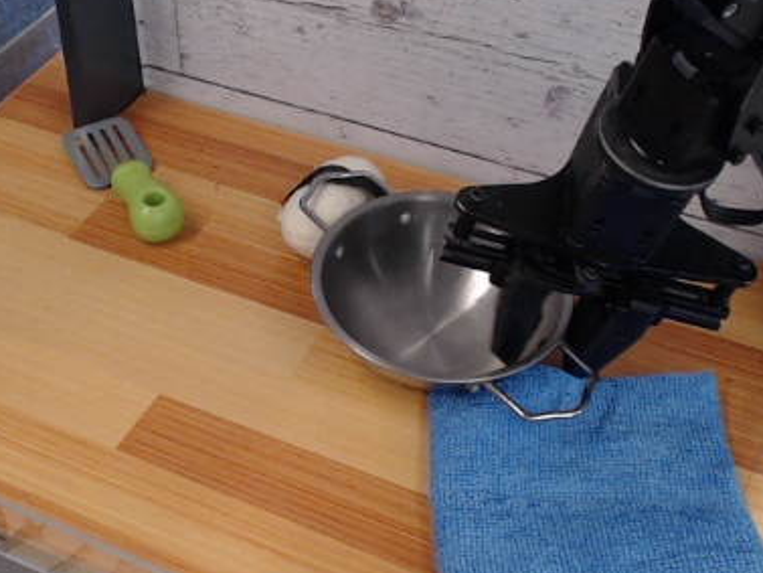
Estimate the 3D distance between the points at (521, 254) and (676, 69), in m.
0.090
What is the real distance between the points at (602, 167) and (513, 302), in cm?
6.1
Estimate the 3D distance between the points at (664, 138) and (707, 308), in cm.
8.7
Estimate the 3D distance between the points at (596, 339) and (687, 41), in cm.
12.6
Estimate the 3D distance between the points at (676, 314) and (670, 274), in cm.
2.7
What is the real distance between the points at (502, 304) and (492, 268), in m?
0.013
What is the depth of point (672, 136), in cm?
35.9
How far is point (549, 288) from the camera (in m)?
0.416
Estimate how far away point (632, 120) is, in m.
0.370
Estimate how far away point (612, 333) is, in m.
0.429
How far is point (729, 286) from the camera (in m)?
0.419
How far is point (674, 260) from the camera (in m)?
0.410
